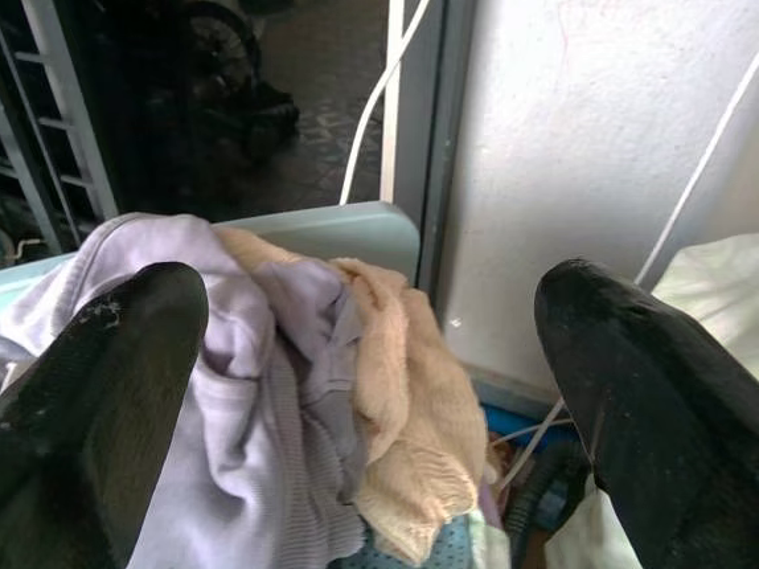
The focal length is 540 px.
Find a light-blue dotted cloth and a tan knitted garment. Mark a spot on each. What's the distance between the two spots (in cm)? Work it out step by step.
Light-blue dotted cloth: at (451, 543), depth ~ 29.0 cm
Tan knitted garment: at (419, 410), depth ~ 31.1 cm
Gap across the image ~ 6.8 cm
Depth gap = 31.1 - 29.0 = 2.1 cm
Total distance = sqrt(gap across the image**2 + depth gap**2) = sqrt(6.8**2 + 2.1**2) = 7.1 cm
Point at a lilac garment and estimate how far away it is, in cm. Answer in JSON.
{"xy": [263, 466], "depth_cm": 20.8}
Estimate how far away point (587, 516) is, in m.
0.443
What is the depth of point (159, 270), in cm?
9.4
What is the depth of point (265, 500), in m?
0.200
